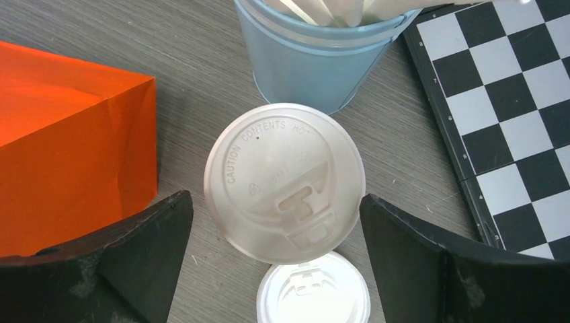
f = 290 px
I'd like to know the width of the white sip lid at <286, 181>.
8.6cm.
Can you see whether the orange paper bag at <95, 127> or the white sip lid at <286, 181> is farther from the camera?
The orange paper bag.
